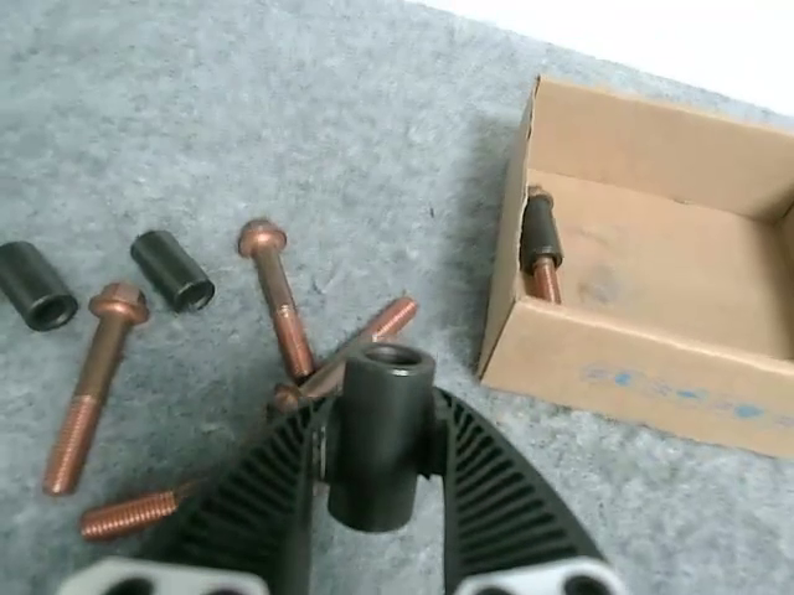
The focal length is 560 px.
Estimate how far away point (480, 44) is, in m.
0.384
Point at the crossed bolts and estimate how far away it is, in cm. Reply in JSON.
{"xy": [281, 299], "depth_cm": 21.8}
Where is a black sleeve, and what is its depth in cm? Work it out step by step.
Pixel: (372, 446)
Endpoints: (358, 529), (398, 346)
Size in pixels = sqrt((398 - 358)^2 + (529 - 346)^2) = 187 px
Real size: about 4.0 cm
Depth = focal length * real size / size in pixels = 560 * 4.0 / 187 = 12.0 cm
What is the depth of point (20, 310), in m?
0.197
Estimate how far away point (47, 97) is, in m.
0.283
